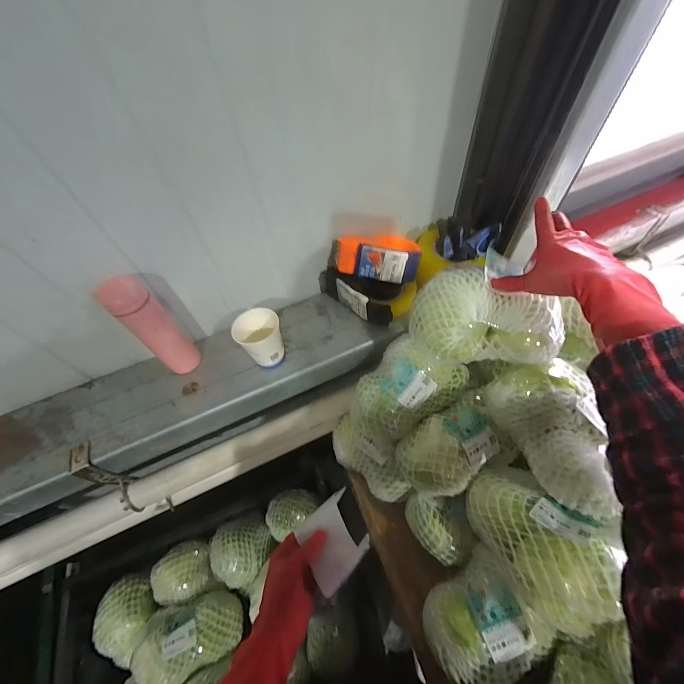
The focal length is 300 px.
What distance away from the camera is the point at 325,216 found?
53.3 cm

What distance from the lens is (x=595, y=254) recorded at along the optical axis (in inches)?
12.70

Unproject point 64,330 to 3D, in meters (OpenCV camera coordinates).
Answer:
(-0.440, -0.018, 0.474)

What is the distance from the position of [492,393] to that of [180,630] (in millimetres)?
743

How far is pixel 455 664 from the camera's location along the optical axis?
393 mm

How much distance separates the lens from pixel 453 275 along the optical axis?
0.414m

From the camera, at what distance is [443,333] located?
404 millimetres

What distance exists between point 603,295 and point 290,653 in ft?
1.569

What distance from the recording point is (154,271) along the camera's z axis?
45.1cm

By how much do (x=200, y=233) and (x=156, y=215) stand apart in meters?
0.063

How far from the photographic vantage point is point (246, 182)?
0.420 m

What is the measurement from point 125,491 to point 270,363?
325 millimetres

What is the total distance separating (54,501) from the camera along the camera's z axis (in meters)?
0.458

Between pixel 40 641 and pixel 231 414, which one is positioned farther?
pixel 40 641

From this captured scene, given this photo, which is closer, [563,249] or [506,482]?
[563,249]

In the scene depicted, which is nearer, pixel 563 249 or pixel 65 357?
pixel 563 249

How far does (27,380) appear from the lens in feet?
1.836

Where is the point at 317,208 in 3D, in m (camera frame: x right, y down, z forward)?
(-0.042, -0.231, 0.519)

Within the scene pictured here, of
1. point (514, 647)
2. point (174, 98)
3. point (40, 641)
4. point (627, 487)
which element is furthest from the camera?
point (40, 641)

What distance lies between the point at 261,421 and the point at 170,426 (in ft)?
0.480

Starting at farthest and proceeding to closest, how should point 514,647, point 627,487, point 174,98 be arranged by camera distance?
1. point 514,647
2. point 174,98
3. point 627,487

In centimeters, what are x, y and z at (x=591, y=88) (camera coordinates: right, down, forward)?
(27.5, -28.0, 33.1)

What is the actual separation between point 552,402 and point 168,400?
0.554 metres
